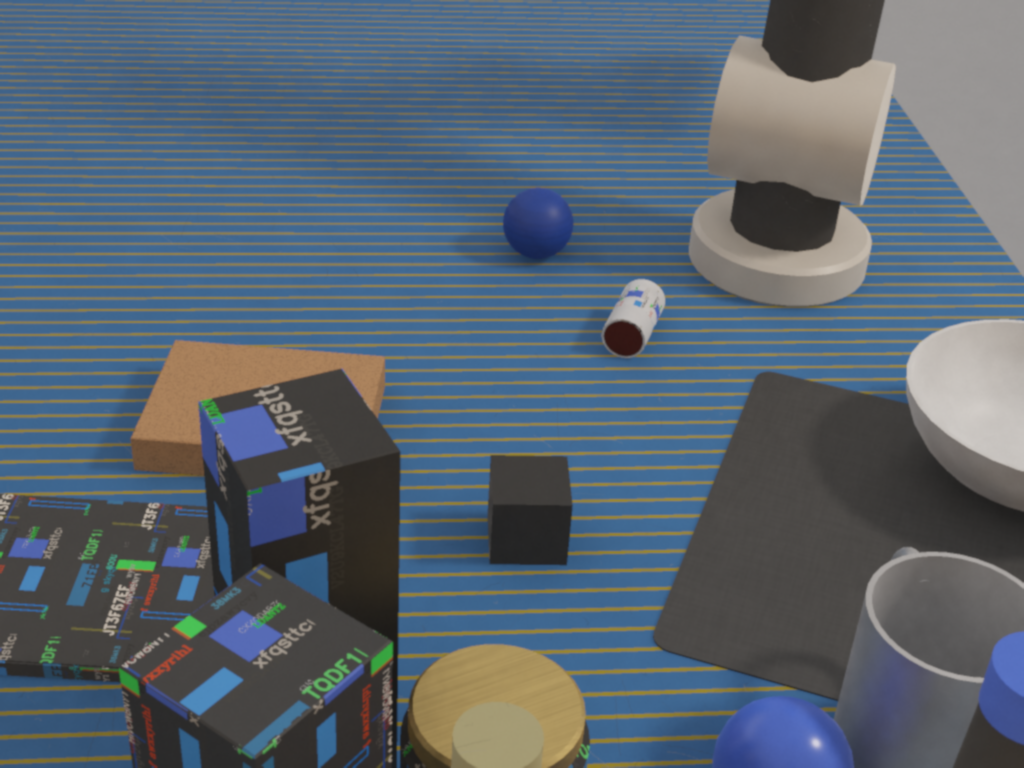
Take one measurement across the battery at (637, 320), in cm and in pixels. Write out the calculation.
True size ≈ 3.2 cm
Edge pixels: (614, 308), (653, 328)
Apparent size = √((653 − 614)² + (328 − 308)²) = 44 px
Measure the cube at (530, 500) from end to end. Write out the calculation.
True size ≈ 6.5 cm
Edge pixels: (530, 456), (530, 564)
Apparent size = 564 − 456 = 108 px
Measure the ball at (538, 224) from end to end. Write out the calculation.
True size ≈ 5.5 cm
Edge pixels: (538, 188), (538, 258)
Apparent size = 258 − 188 = 70 px
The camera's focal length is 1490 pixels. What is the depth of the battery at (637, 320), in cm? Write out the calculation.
Depth = focal length × true size / apparent size = 1490 × 3.2 / 44 = 108.4 cm
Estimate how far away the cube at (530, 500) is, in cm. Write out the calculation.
Depth = focal length × true size / apparent size = 1490 × 6.5 / 108 = 89.7 cm
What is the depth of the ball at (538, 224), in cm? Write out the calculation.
Depth = focal length × true size / apparent size = 1490 × 5.5 / 70 = 117.1 cm
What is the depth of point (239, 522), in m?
0.648
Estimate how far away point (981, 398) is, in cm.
104.1
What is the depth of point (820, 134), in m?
1.090
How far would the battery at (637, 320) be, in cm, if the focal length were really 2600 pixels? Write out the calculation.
Depth = focal length × true size / apparent size = 2600 × 3.2 / 44 = 189.1 cm
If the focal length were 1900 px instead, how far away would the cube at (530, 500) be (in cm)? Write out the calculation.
Depth = focal length × true size / apparent size = 1900 × 6.5 / 108 = 114.4 cm
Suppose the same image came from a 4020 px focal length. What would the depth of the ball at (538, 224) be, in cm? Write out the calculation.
Depth = focal length × true size / apparent size = 4020 × 5.5 / 70 = 315.9 cm
